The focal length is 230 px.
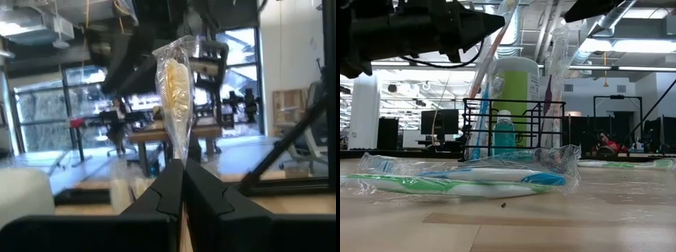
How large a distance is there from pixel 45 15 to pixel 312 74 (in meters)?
4.746

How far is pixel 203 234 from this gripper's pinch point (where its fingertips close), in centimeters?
4.1

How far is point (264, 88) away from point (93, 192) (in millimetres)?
3960

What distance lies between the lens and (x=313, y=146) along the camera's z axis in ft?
6.599

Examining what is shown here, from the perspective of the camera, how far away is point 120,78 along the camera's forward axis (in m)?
0.237

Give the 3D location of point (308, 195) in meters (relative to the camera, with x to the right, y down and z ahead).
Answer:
(0.328, 0.163, 0.533)

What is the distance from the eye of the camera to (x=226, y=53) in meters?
0.245

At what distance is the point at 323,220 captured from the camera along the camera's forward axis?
3.5 cm

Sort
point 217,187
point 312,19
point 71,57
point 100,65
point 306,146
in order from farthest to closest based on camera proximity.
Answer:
point 71,57 → point 312,19 → point 306,146 → point 100,65 → point 217,187

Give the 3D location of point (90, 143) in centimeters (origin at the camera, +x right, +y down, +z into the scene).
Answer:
(-144.2, 33.3, 417.8)

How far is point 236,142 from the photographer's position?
404.9cm

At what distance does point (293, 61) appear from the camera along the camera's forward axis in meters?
3.884

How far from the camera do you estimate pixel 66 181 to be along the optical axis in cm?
338.7

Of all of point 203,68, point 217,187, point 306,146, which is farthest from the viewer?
point 306,146

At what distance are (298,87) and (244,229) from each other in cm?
448.9

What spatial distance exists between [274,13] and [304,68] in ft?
3.439

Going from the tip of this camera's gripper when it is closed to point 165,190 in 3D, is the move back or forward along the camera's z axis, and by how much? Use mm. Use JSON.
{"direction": "back", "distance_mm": 38}

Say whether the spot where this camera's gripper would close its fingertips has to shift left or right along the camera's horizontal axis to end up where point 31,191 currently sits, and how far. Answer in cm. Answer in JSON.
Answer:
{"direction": "left", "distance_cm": 9.4}

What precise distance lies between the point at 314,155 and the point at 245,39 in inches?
107.96

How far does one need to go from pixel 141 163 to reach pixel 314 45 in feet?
11.872

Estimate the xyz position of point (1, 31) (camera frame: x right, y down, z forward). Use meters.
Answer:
(-2.989, -1.705, 3.970)

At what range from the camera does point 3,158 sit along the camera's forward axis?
4.282 meters

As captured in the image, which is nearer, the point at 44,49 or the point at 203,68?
the point at 203,68

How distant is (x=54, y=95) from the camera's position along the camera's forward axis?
4.457 metres

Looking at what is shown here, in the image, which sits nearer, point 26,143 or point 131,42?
point 131,42

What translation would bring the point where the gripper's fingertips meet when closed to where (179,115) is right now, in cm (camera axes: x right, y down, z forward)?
(-0.2, -2.5, 0.3)

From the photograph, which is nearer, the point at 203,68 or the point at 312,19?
the point at 203,68
